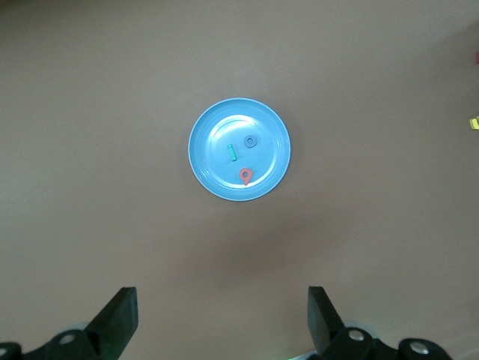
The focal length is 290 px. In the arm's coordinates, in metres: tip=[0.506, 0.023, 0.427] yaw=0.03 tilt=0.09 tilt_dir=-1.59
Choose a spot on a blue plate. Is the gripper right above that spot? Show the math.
Blue plate: at (240, 145)
Where the gripper would land: (237, 177)
Offset right in the image: about 0.007 m
Offset up in the image: about 0.063 m
Image right, in the arm's axes = (cos(yaw), sin(yaw)) = (cos(0.03), sin(0.03)) = (1.000, 0.030)
Image up, in the arm's axes = (-sin(yaw), cos(yaw)) = (-0.030, 1.000)
Move = offset right * image right + offset up * image up = 0.007 * (1.000, 0.030) + 0.063 * (-0.030, 1.000) = (0.005, 0.063) m
Target = tip + move = (0.506, 0.023) + (0.005, 0.063) = (0.511, 0.086) m
Distance to move = sqrt(0.005^2 + 0.063^2) = 0.063 m
Lined up (within 0.02 m)? 0.063 >= 0.02, so no
